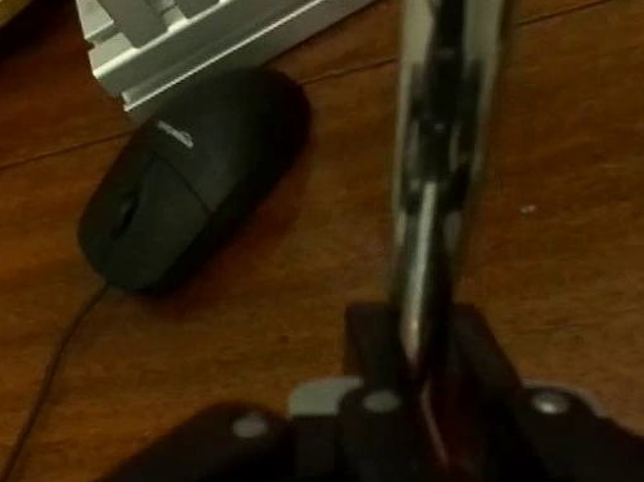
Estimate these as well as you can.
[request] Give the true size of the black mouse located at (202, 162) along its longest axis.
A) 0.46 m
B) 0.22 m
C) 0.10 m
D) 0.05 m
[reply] C) 0.10 m
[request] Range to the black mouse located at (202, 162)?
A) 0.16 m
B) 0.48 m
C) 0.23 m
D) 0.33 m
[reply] D) 0.33 m
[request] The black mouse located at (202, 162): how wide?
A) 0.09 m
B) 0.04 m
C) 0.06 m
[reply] C) 0.06 m
